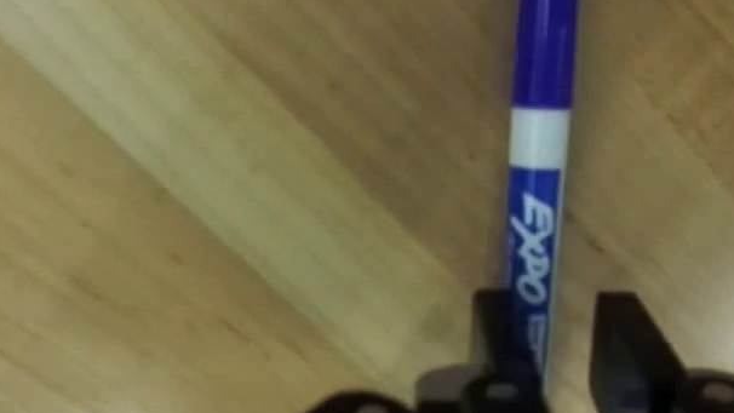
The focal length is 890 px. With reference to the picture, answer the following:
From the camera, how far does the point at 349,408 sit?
11.7cm

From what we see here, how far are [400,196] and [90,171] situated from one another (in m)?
0.058

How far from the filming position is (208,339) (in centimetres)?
17.5

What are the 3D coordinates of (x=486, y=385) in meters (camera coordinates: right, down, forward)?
(0.017, 0.026, 0.126)

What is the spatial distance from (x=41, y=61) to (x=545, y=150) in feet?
0.304

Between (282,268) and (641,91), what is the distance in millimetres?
79

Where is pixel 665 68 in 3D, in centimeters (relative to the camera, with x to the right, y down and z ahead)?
(6.0, -2.8, 17.7)

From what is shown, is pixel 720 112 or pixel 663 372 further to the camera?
pixel 720 112

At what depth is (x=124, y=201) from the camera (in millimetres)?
169

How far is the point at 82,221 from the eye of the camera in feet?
0.552

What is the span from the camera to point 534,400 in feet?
0.404

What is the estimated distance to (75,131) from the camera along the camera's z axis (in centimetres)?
16.5

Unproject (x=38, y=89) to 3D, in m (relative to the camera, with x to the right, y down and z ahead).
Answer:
(-0.059, -0.021, 0.164)

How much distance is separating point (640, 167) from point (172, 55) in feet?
0.308

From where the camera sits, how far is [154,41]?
6.48 inches

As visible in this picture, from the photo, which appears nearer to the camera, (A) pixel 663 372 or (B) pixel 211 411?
(A) pixel 663 372

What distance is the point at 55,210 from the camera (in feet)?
0.549

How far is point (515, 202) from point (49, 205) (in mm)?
87

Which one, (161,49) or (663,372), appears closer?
(663,372)

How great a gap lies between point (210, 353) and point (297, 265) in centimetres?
2.4

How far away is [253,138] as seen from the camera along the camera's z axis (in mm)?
169
